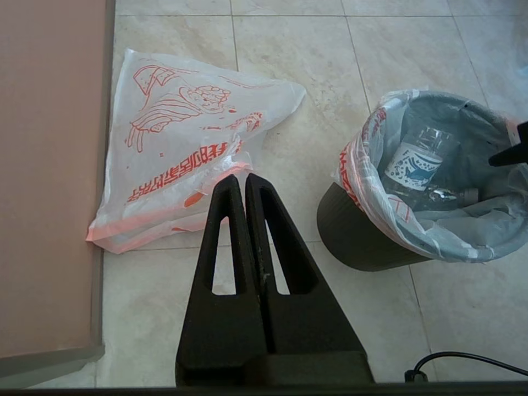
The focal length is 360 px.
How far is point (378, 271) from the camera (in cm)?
72.2
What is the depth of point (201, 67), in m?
0.82
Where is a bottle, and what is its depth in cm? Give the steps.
Pixel: (426, 146)
Opposite edges: (397, 149), (434, 174)
Span in pixels = √((434 − 397)² + (174 − 149)²) = 45 px
Actual span ≈ 6.3 cm
Distance from the camera = focal length × actual span ÷ span in pixels = 360 × 6.3 ÷ 45 = 50.4 cm
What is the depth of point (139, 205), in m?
0.51
